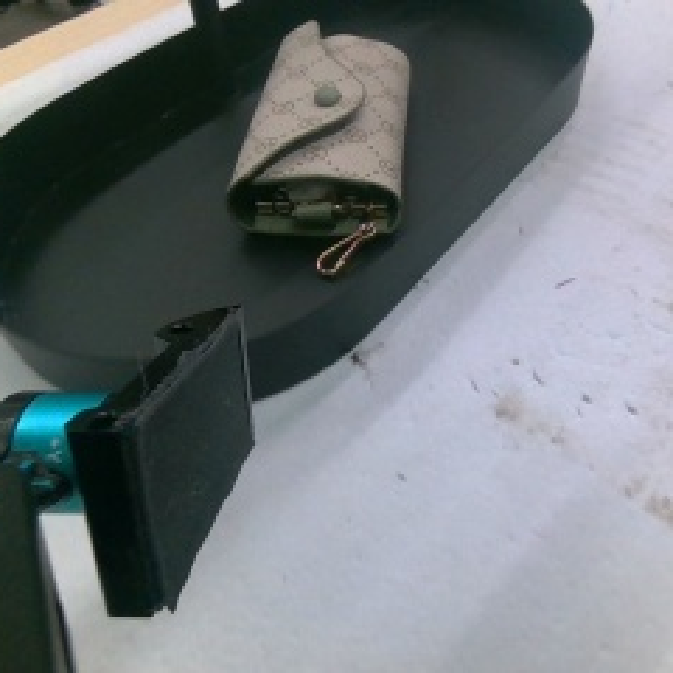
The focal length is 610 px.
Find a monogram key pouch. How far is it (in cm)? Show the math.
Location: (315, 175)
Opposite edges: (250, 124), (399, 174)
Apparent span = √((399 − 250)² + (174 − 124)²) = 157 px
Physical span ≈ 5.9 cm
Depth = focal length × physical span ÷ apparent span = 610 × 5.9 ÷ 157 = 22.9 cm
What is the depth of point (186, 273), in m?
0.22
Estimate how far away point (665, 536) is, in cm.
16.9
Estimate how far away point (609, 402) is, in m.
0.20
